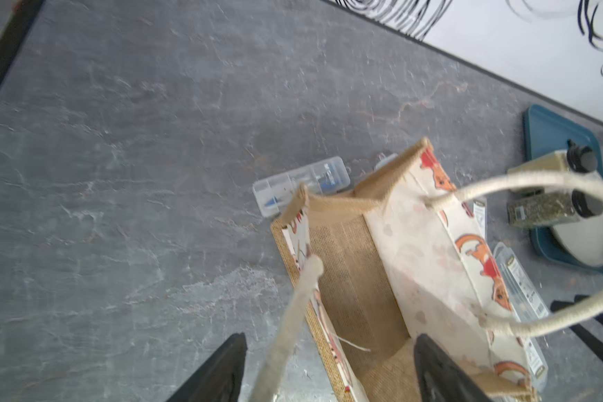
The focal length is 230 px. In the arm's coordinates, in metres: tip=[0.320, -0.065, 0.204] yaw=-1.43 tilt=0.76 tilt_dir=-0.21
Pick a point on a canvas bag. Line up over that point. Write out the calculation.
Canvas bag: at (412, 279)
Going straight down, the gripper lands at: (279, 294)
Offset right in the picture ~ 0.147 m
Offset up in the picture ~ 0.016 m
Picture right, in the arm's axes = (cos(yaw), sin(yaw)) = (cos(-1.43), sin(-1.43)) = (0.140, -0.990)
Picture up, in the arm's axes = (-sin(yaw), cos(yaw)) = (0.990, 0.140)
Move = offset right * picture right + offset up * picture up = 0.147 * (0.140, -0.990) + 0.016 * (0.990, 0.140) = (0.036, -0.143) m
Target = tip + move = (0.320, -0.065) + (0.036, -0.143) = (0.356, -0.208) m
Distance to move = sqrt(0.036**2 + (-0.143)**2) = 0.147 m
Lined up already (within 0.02 m)? 0.147 >= 0.02, so no
